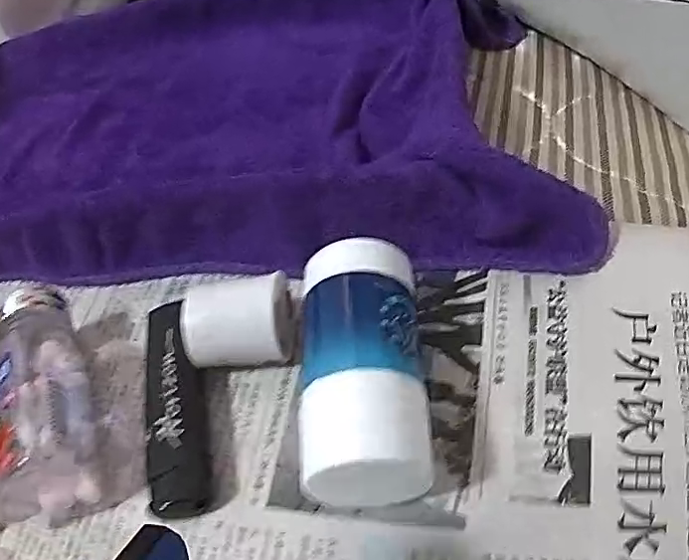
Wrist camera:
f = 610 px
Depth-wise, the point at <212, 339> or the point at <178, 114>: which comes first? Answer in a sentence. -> I'd say the point at <212, 339>.
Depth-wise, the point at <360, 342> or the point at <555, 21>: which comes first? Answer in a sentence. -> I'd say the point at <360, 342>.
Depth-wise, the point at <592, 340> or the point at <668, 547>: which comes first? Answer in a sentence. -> I'd say the point at <668, 547>.
